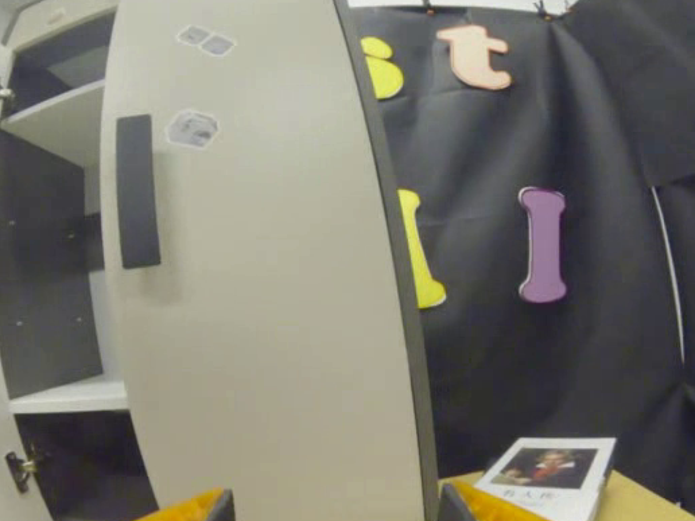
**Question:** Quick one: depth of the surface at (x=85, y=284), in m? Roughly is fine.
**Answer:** 0.66

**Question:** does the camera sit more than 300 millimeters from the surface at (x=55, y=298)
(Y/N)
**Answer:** Y

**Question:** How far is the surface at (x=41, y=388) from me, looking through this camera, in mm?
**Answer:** 464

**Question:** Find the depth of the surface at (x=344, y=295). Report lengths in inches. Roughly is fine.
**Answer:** 14

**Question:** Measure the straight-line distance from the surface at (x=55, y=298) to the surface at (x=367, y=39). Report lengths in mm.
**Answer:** 980

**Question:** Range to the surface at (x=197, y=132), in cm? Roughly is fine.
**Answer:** 35

